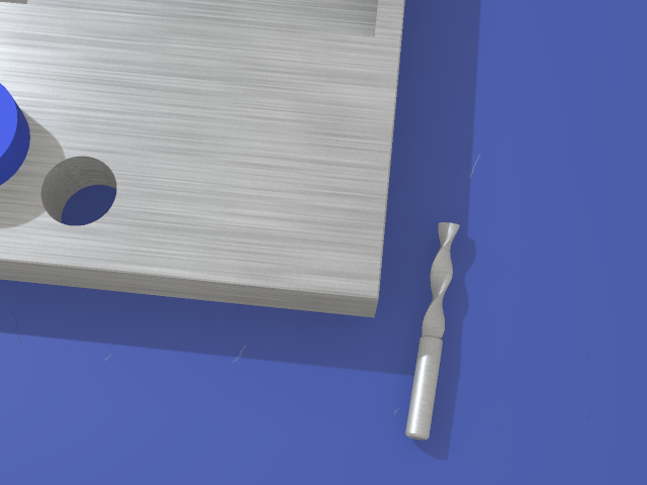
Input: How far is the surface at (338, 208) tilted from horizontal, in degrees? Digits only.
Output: 0
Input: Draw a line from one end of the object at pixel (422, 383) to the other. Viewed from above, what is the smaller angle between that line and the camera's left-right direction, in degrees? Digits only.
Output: 79
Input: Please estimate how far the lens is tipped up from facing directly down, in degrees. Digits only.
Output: 19
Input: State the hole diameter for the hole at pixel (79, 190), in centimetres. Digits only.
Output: 2.4
